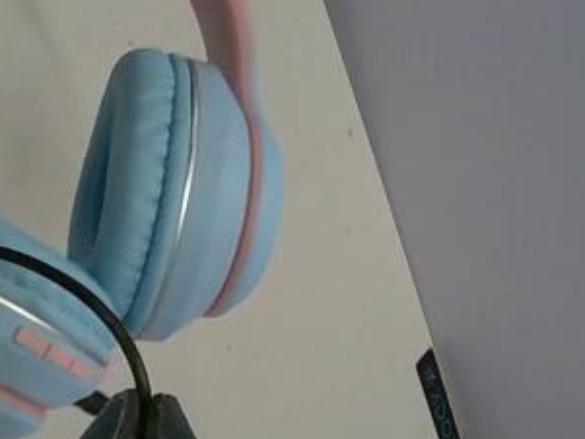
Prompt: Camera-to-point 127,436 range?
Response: About 4.4 inches from the camera.

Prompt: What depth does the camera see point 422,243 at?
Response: About 26.6 inches.

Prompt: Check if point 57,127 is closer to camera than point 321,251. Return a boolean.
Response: True

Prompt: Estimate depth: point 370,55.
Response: About 25.1 inches.

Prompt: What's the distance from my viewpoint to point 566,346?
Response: It's 25.3 inches away.

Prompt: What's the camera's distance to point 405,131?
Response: Point 405,131 sits about 25.4 inches away.

